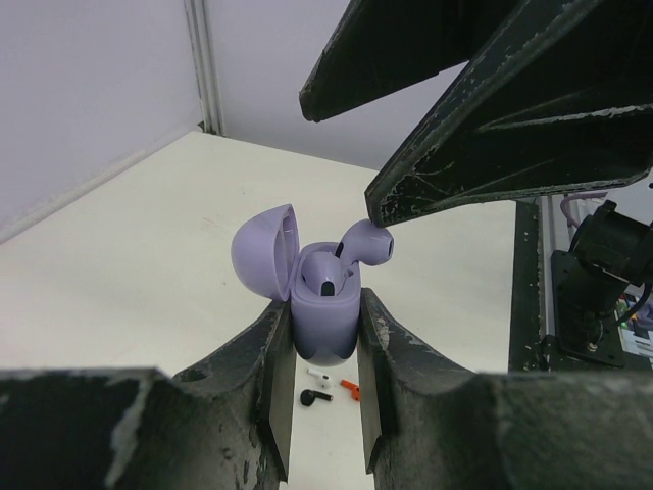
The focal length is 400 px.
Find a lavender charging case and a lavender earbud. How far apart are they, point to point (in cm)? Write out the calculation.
Lavender charging case: pixel (268, 259), depth ~ 11.2 cm
Lavender earbud: pixel (322, 271), depth ~ 11.3 cm
Offset in the image plane ~ 1.5 cm
Depth offset = 11.3 - 11.2 = 0.1 cm
Straight-line distance = sqrt(offset in the image plane**2 + depth offset**2) = sqrt(1.5**2 + 0.1**2) = 1.5 cm
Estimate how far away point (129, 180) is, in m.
0.717
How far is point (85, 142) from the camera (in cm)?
66.1
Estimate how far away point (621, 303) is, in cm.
51.1
